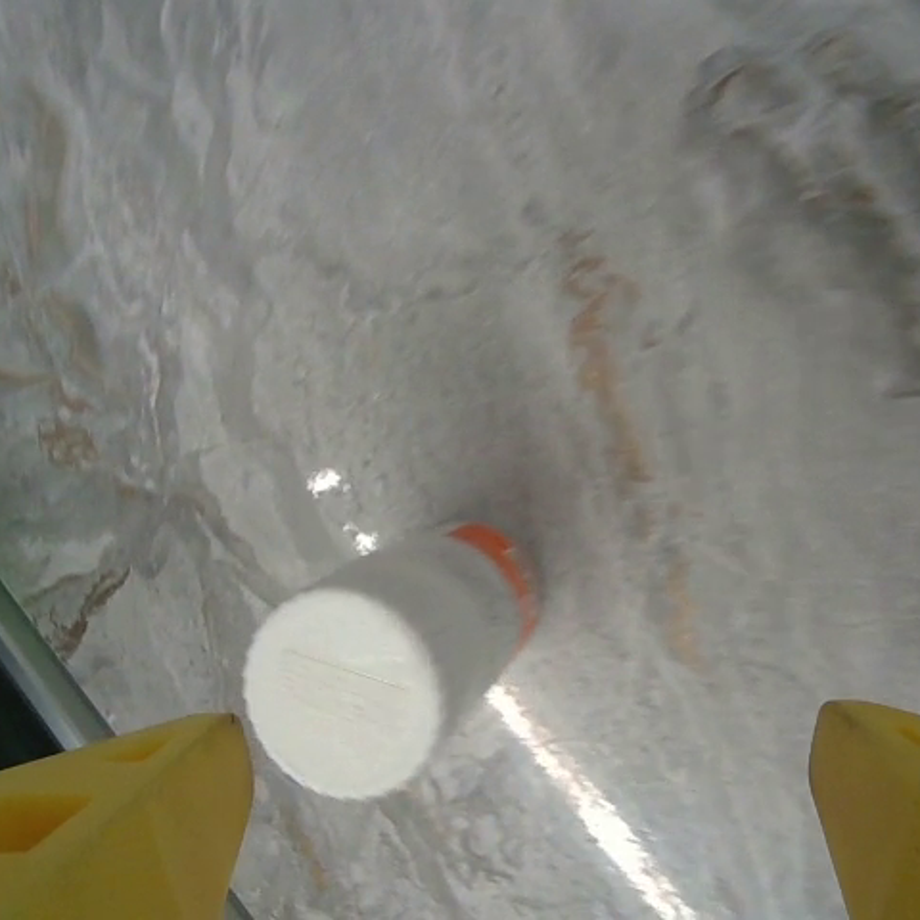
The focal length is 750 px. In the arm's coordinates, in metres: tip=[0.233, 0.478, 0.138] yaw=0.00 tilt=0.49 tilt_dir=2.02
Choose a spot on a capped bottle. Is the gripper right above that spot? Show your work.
Capped bottle: pixel (386, 662)
Where the gripper would land: (623, 587)
Error right in the image ≈ -0.034 m
Error up in the image ≈ -0.001 m
Image right, in the arm's axes = (cos(yaw), sin(yaw)) = (cos(0.00), sin(0.00)) = (1.000, 0.000)
Image up, in the arm's axes = (-sin(yaw), cos(yaw)) = (0.000, 1.000)
Move = error right × image right + error up × image up = -0.034 × (1.000, 0.000) + (-0.001) × (0.000, 1.000) = (-0.034, -0.001) m
Target = tip + move = (0.233, 0.478) + (-0.034, -0.001) = (0.199, 0.477) m
Distance to move = √((-0.034)² + (-0.001)²) = 0.034 m
Lined up (within 0.02 m)? 0.034 ≥ 0.02, so no
